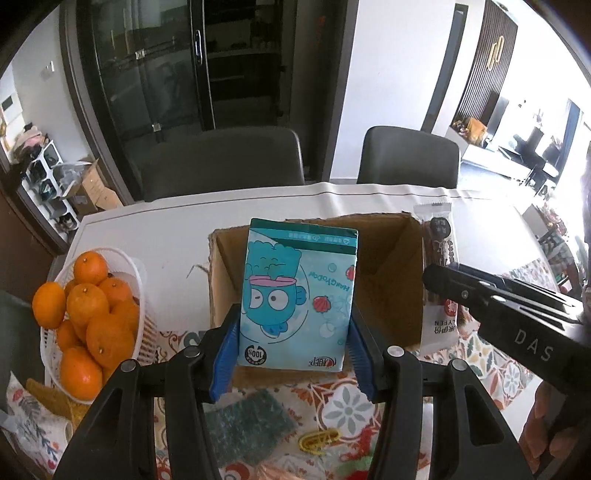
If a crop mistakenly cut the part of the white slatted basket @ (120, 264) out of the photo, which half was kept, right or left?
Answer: right
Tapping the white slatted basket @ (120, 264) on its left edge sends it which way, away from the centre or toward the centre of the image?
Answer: toward the centre
